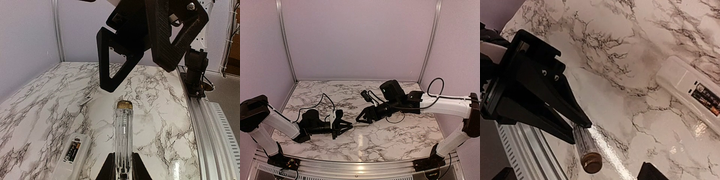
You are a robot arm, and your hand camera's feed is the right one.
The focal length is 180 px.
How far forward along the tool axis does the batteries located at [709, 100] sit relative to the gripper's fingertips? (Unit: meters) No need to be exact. approximately 0.10m
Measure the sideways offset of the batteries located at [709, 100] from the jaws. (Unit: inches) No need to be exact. right by 7in
